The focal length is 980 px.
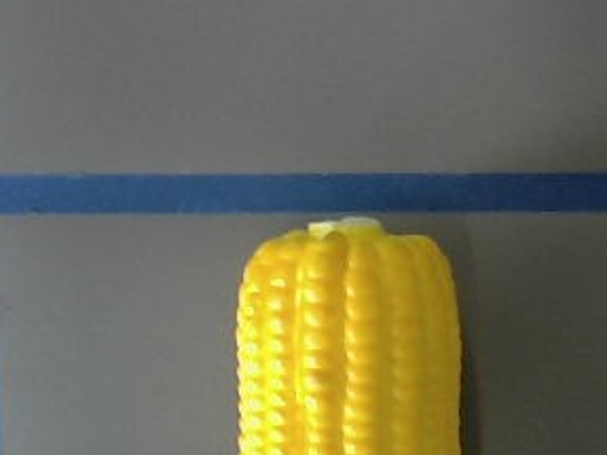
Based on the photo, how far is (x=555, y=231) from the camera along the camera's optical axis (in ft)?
0.789

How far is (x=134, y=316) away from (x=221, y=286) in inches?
0.92

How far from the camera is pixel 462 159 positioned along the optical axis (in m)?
0.242

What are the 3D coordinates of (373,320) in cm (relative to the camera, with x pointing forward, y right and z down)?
(20.0, 1.4, 1.9)

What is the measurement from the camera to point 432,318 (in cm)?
20.4

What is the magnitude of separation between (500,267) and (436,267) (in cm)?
3.9

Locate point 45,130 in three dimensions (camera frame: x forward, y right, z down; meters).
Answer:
(0.252, -0.064, -0.024)

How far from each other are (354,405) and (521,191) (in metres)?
0.074

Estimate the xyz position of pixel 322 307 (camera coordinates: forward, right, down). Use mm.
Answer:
(201, 4, 17)

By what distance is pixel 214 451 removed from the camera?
0.249m

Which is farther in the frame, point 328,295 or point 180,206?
point 180,206

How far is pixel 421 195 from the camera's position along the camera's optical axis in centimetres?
24.3

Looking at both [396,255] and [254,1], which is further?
[254,1]

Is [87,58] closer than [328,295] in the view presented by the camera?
No

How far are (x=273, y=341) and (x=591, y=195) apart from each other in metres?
0.089

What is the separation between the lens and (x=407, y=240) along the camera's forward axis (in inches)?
8.25

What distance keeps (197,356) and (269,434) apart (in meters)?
0.044

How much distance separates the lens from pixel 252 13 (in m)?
0.247

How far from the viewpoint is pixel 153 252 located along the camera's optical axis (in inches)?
9.83

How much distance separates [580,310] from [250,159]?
9.0 centimetres

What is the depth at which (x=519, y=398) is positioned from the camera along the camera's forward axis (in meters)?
0.241
